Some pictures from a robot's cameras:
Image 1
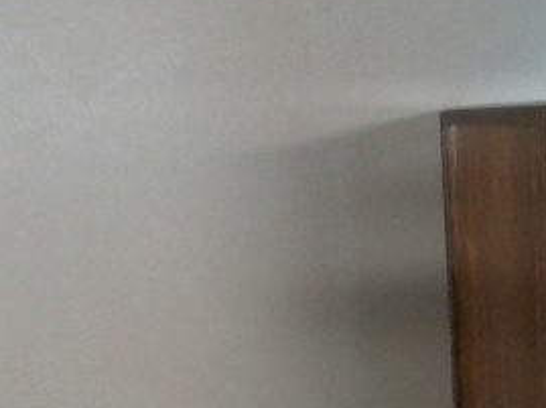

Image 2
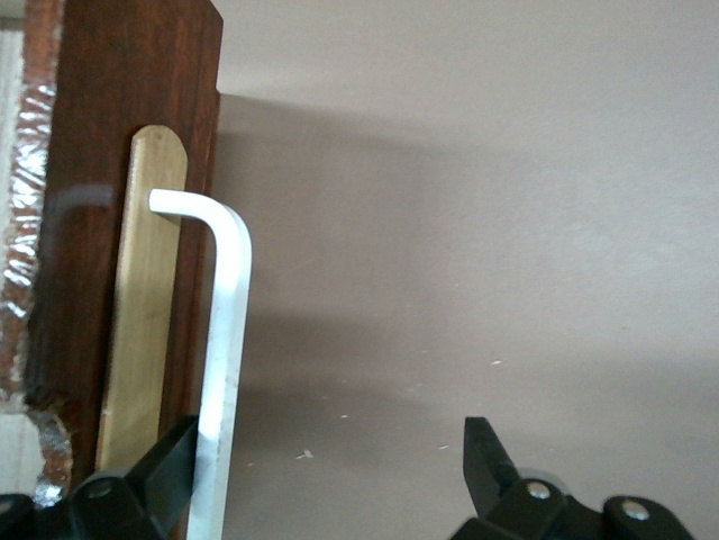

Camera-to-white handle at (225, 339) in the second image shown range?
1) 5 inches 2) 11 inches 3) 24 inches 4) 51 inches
1) 5 inches
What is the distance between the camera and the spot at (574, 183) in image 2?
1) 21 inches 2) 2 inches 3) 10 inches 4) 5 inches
3) 10 inches
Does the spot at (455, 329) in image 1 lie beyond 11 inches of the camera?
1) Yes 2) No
1) Yes
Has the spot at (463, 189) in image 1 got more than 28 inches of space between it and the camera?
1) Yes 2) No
2) No
